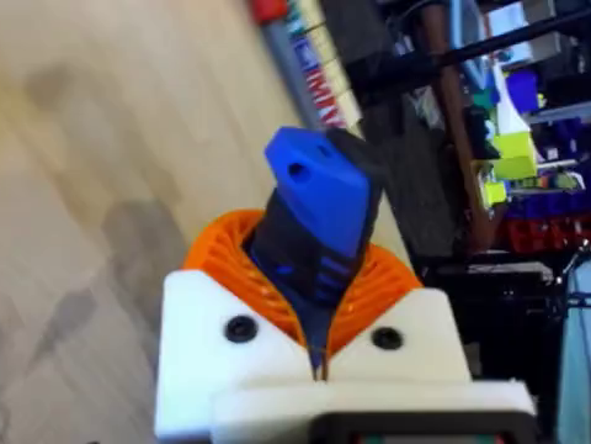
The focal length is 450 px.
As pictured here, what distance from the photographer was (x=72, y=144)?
22.3cm

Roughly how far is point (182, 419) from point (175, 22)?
0.832ft

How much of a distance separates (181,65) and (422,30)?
103.1 cm

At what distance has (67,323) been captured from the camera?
21.0 centimetres

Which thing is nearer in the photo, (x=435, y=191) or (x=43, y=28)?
(x=43, y=28)

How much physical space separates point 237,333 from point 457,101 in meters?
1.212

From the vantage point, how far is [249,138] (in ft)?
1.086

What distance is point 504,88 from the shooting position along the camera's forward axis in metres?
1.434

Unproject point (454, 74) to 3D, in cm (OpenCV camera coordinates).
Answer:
(43.5, -40.2, 120.9)

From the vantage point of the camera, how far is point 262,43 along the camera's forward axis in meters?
0.359

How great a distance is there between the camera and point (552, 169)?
133.3 centimetres

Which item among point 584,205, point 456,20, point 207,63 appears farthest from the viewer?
point 584,205

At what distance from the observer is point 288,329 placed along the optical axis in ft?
0.469

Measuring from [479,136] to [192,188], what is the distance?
1.098 m

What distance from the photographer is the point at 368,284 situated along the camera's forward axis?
15.9 cm

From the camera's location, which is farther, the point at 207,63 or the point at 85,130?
the point at 207,63

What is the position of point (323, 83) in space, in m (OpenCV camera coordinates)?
(0.024, -0.119, 0.383)
